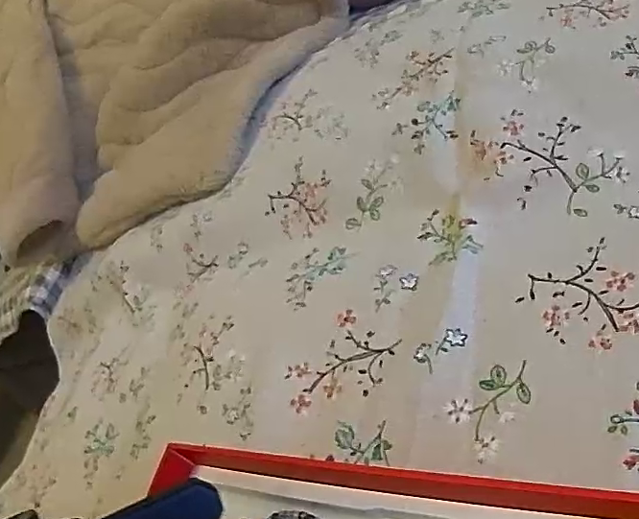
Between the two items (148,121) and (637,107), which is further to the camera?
(148,121)

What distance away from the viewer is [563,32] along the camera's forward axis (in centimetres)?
30.1

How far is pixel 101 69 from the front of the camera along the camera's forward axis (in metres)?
0.692

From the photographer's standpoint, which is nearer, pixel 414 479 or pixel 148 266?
pixel 414 479

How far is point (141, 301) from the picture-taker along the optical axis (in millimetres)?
500

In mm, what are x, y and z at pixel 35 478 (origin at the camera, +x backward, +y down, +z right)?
(-438, 159, -251)

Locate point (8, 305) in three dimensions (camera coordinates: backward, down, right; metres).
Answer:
(-0.842, 0.035, -0.493)

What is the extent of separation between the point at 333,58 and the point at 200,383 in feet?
0.900

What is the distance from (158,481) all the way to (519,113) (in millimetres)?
240

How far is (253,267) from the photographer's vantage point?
15.14 inches

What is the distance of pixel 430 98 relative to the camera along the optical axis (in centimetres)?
33.7

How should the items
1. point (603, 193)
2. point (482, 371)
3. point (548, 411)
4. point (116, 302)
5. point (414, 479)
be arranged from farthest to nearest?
point (116, 302)
point (603, 193)
point (482, 371)
point (548, 411)
point (414, 479)

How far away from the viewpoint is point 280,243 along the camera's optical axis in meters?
0.388

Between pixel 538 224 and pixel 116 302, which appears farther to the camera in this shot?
pixel 116 302

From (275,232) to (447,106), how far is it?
13.9cm

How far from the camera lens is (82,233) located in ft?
2.021

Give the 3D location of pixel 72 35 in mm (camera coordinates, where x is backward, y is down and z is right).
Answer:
(-719, -318, -347)

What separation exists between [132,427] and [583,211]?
11.88 inches

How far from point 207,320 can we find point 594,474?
0.260 m

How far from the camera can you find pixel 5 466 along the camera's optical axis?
155.8 cm

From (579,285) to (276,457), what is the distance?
0.133m

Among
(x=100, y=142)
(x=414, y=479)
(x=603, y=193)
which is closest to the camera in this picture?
(x=414, y=479)

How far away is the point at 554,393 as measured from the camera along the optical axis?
193mm
